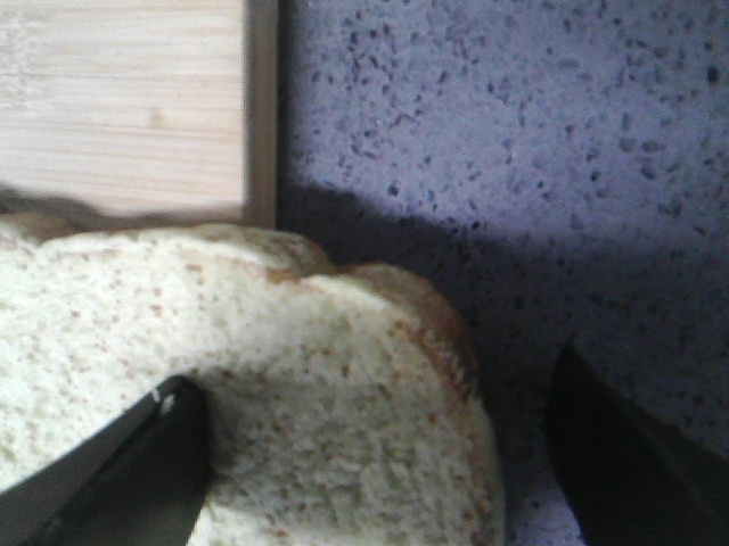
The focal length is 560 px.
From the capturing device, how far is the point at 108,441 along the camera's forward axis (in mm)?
87

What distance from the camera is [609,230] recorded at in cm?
12.1

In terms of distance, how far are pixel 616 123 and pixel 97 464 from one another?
0.373 feet

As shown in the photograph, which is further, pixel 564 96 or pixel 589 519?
pixel 564 96

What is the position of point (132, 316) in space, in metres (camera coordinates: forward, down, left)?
(0.120, 0.012, 0.048)

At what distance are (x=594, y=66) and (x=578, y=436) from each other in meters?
0.074

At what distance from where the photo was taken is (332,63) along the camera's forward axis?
0.133 m

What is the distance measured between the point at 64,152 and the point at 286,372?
8.1cm

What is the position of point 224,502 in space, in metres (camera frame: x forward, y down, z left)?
(0.121, 0.052, 0.029)

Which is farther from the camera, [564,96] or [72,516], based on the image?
[564,96]

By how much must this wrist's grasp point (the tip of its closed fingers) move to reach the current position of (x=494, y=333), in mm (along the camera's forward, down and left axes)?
(16, -14, -29)

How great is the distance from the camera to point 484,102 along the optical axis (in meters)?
0.124

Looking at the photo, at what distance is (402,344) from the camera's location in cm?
10.4

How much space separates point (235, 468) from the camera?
0.119 metres

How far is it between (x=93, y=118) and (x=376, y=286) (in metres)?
0.082

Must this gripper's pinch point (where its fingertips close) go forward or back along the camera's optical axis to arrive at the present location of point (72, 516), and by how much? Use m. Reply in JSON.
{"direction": "back", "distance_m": 0.047}

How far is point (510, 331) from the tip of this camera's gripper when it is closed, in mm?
39

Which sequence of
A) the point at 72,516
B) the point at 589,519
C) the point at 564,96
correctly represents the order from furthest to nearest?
1. the point at 564,96
2. the point at 589,519
3. the point at 72,516

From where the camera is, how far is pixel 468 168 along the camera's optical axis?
12.8 centimetres

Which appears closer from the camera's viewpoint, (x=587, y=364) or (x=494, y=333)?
(x=587, y=364)

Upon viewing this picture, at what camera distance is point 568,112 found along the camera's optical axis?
0.393 ft

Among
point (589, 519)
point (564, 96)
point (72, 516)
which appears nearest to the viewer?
point (72, 516)

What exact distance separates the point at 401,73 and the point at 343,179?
0.092 ft

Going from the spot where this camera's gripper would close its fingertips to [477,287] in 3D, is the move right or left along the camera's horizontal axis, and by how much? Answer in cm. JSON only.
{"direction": "right", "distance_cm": 2.5}

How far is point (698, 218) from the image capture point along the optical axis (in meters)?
0.116

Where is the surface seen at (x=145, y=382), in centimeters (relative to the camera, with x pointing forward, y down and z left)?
(12.1, 2.6, 4.6)
